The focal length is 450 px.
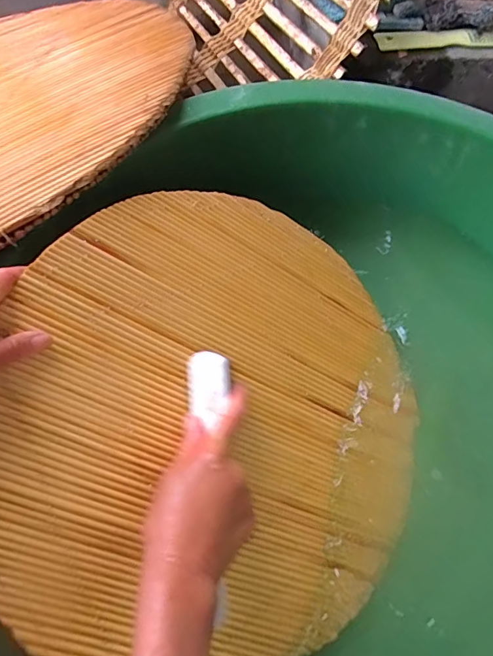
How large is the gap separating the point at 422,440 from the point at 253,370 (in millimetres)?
204

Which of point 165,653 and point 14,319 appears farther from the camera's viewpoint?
point 14,319

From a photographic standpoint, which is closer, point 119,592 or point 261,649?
point 119,592

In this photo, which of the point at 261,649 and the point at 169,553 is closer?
the point at 169,553

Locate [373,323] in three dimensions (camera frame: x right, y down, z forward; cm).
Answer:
(15.3, -0.8, 54.8)

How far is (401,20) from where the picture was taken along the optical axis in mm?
543

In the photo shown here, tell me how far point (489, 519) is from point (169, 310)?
379 mm

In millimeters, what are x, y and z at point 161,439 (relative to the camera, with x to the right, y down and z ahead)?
(-74, 93, 409)

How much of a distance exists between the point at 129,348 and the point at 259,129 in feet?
0.972

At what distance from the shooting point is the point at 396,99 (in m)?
0.509

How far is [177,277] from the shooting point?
44.4 centimetres

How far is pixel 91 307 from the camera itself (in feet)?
1.305

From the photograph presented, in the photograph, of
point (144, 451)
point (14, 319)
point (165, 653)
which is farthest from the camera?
point (144, 451)

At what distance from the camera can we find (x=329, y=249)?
1.775 ft

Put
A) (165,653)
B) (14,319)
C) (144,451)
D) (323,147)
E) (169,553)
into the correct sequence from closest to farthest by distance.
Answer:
(165,653)
(169,553)
(14,319)
(144,451)
(323,147)

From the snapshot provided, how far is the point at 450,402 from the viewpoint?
1.755 ft

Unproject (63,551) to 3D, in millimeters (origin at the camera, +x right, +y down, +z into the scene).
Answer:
(-136, 163, 366)

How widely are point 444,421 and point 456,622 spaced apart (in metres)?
0.180

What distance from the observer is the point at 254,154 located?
0.532 meters

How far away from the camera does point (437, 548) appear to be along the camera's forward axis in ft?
1.563

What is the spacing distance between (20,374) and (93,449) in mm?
84

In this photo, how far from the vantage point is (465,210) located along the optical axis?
1.930 feet

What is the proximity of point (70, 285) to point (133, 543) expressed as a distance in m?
0.214
